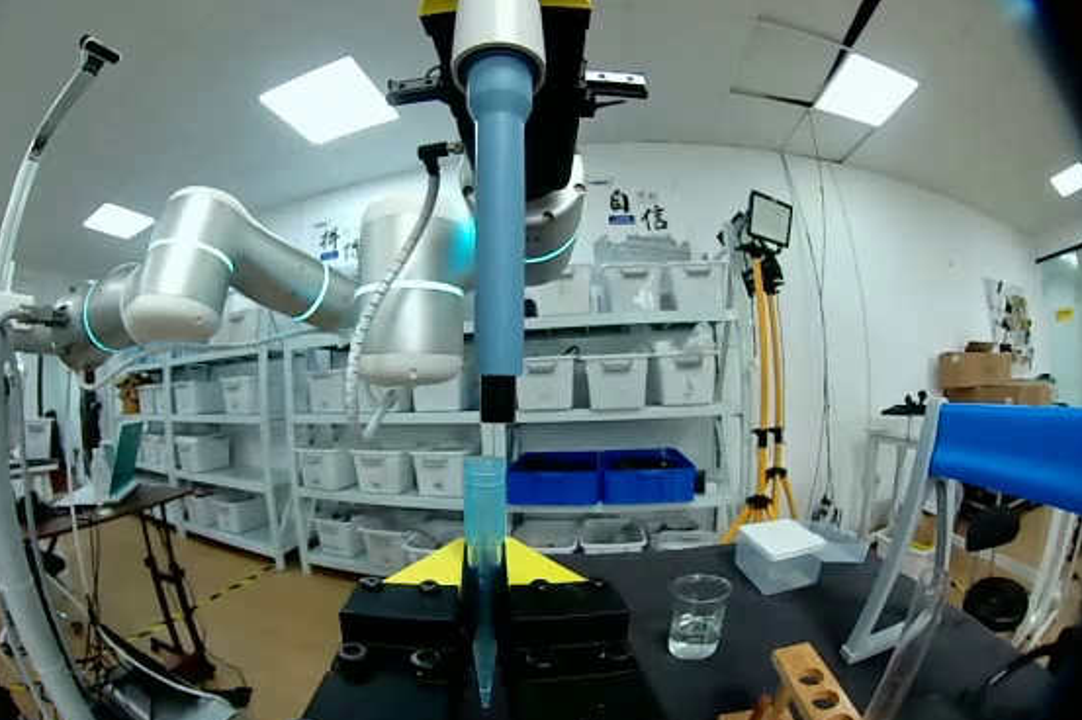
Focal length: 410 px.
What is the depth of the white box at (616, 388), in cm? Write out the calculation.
Actual span ≈ 23.4 cm
Edge pixels: (615, 355), (617, 410)
Span in pixels = sqrt((617 - 615)^2 + (410 - 355)^2) = 55 px
Distance from the camera = focal length * actual span / span in pixels = 410 * 23.4 / 55 = 174.4 cm
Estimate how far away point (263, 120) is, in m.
1.765
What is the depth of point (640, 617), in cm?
44.6
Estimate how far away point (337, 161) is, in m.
2.384
